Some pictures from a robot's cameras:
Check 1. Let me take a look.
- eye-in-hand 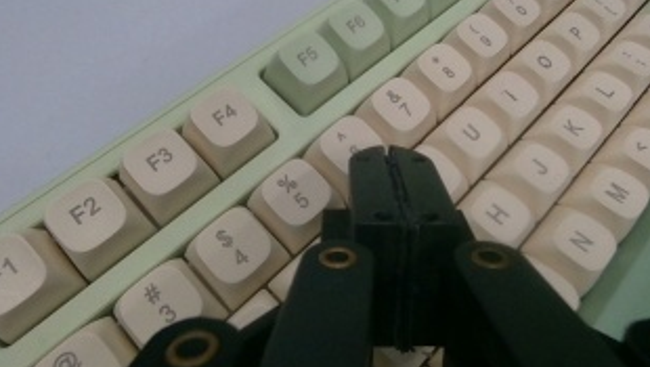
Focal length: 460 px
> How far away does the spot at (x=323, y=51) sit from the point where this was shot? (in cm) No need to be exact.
Around 12 cm.
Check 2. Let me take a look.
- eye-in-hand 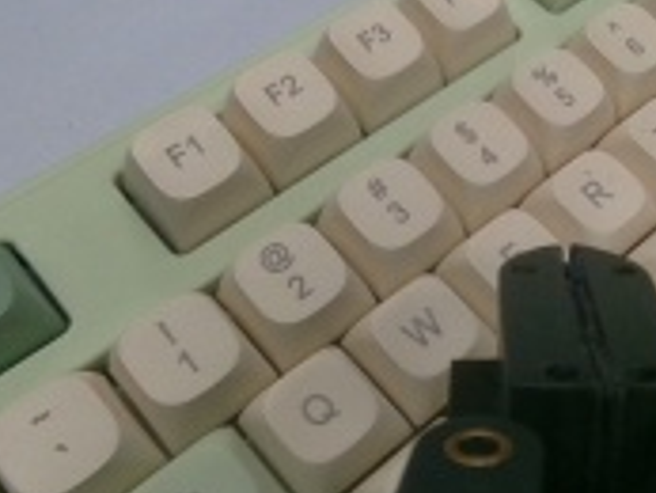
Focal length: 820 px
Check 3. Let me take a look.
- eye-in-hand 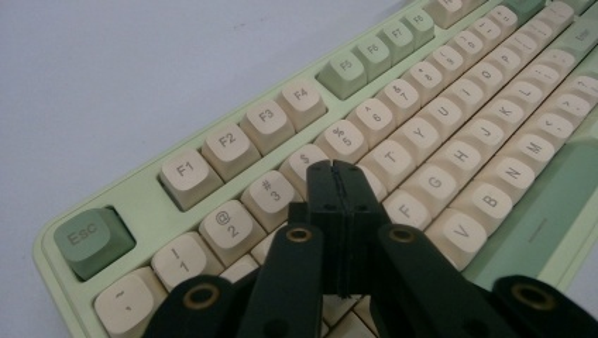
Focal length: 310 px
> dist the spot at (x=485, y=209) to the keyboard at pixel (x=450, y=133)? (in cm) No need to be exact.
Around 4 cm.
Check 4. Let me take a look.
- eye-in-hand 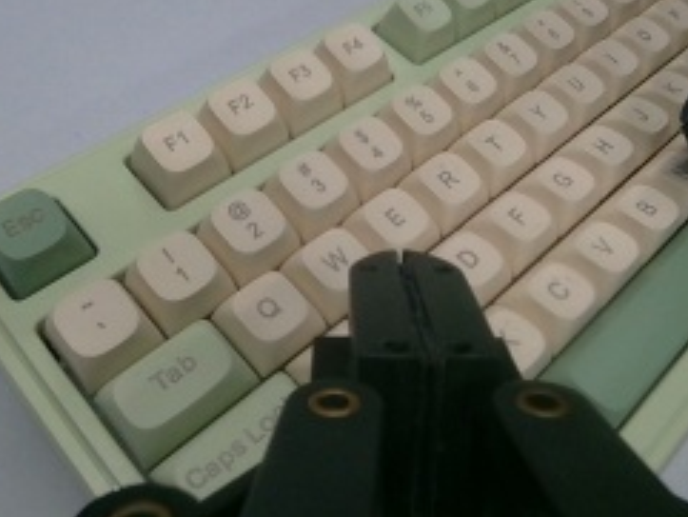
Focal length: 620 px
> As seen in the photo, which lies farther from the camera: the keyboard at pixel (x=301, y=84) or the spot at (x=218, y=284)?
The keyboard at pixel (x=301, y=84).
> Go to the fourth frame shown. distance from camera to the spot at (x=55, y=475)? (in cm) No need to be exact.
Around 14 cm.
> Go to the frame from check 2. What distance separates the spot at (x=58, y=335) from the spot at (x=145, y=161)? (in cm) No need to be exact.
Around 3 cm.
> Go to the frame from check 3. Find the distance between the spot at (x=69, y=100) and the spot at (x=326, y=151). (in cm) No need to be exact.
Around 16 cm.
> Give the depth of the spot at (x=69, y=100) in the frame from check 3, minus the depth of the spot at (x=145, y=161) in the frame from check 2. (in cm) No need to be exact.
5 cm.
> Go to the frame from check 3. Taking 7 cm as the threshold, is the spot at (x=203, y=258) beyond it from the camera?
Yes.
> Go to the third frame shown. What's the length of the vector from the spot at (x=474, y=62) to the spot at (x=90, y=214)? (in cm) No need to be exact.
Around 19 cm.
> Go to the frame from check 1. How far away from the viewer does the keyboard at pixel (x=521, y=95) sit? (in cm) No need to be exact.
Around 13 cm.
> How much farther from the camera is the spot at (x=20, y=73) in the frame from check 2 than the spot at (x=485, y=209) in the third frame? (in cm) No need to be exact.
9 cm.
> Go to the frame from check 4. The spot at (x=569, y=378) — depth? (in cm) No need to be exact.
Around 13 cm.
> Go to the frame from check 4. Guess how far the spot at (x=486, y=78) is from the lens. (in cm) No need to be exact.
Around 17 cm.
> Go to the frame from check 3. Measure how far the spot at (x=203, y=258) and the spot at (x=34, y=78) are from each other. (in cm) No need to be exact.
Around 18 cm.
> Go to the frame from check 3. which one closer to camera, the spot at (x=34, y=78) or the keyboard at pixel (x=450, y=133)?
The keyboard at pixel (x=450, y=133).
